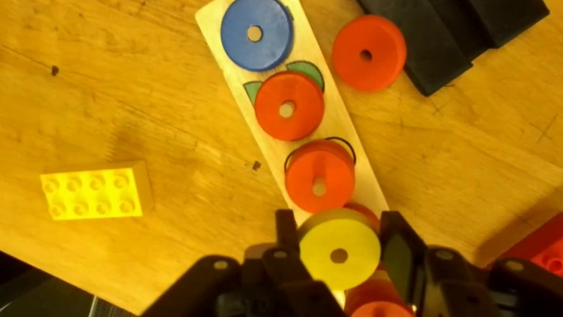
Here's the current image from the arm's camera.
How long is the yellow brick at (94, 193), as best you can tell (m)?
0.066 metres
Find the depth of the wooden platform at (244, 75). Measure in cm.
22.1 centimetres
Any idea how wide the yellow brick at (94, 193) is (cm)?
3.4 centimetres
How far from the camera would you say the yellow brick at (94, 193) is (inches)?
9.8 inches
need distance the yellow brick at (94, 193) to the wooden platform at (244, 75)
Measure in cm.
11.9 centimetres
